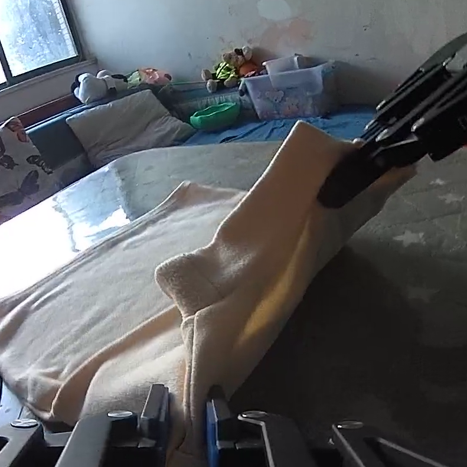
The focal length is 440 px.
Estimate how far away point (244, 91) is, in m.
2.20
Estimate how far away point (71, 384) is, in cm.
23.3
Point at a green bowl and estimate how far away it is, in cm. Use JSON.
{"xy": [214, 117], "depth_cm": 218.5}
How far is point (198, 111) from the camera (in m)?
2.48
